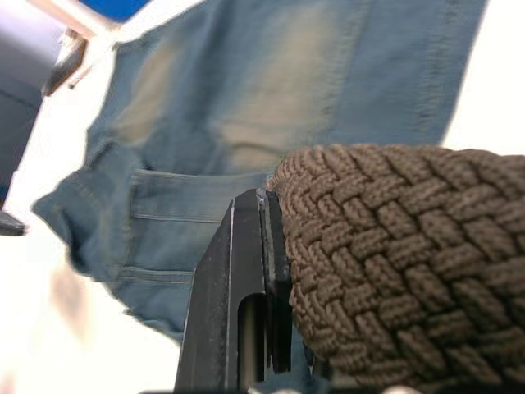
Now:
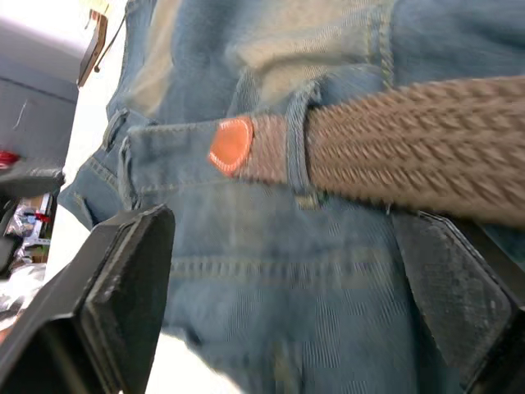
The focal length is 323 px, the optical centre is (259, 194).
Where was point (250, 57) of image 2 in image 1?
[227, 133]
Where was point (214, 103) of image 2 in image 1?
[196, 157]
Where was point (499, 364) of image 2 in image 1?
on the gripper
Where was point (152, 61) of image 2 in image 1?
[138, 103]
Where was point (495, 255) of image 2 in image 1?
on the gripper
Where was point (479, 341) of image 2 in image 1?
on the gripper
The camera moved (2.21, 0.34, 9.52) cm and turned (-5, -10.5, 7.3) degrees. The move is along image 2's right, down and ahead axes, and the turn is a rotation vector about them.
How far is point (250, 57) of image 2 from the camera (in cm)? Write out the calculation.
In image 1: (227, 133)
Lens distortion: small
Without the rotation = (227, 133) rotated by (5, 10.5, -7.3) degrees = (277, 104)
Shift in y = 104 − 57 = 47 px
Pixels from centre = 104 − 194 = -90 px
Depth = (focal length × move down − pixels from centre × move ahead) / shift = (323 × 0.34 − (-90) × 9.52) / 47 = (109.82 − (-856.8)) / 47 = 966.62 / 47 = 20.6 cm
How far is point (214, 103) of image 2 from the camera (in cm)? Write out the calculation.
In image 1: (196, 157)
Lens distortion: small
Without the rotation = (196, 157) rotated by (5, 10.5, -7.3) degrees = (250, 134)
Shift in x = 250 − 214 = 36 px
Pixels from centre = 250 − 259 = -9 px
Depth = (focal length × move right − pixels from centre × move ahead) / shift = (323 × 2.21 − (-9) × 9.52) / 36 = (713.83 − (-85.68)) / 36 = 799.51 / 36 = 22.2 cm
